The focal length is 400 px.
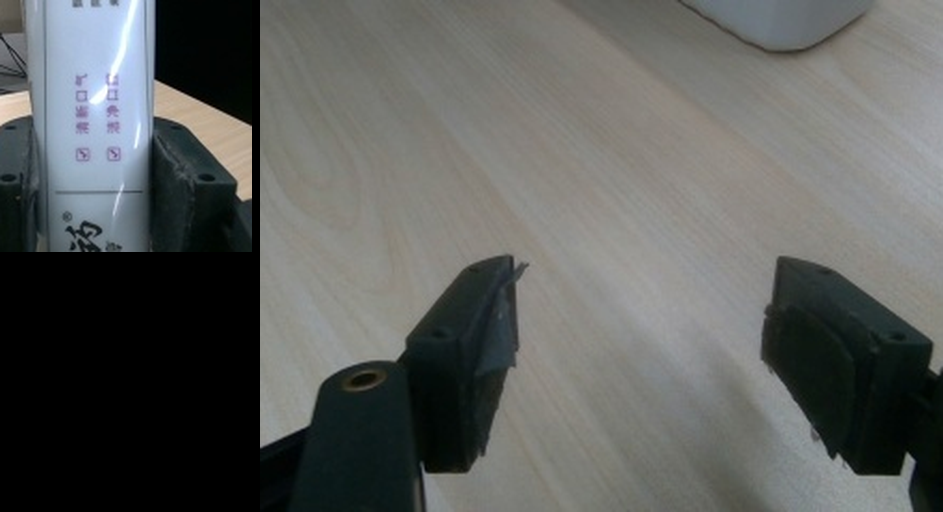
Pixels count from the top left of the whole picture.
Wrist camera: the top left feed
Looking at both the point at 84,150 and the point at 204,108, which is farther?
the point at 204,108

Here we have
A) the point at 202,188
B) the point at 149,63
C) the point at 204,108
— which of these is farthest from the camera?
the point at 204,108

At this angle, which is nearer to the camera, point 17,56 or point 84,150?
point 84,150

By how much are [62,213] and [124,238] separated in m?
0.01

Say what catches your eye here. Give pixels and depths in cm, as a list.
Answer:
- tube (91, 75): 9.1 cm

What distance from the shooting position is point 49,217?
0.298ft

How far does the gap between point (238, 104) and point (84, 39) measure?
0.95 meters

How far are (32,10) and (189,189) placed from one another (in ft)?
0.17

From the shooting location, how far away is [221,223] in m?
0.08

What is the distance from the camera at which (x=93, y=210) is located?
0.09 metres

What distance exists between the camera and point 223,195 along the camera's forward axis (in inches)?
2.98

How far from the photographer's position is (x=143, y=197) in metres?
0.09

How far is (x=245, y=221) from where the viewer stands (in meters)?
0.07

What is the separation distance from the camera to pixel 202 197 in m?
0.07

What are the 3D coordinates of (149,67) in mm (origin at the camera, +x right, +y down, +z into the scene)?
(5, -13, 95)

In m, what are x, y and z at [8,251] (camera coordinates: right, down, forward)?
(-0.022, 0.023, 0.072)

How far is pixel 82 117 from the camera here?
8.9 cm
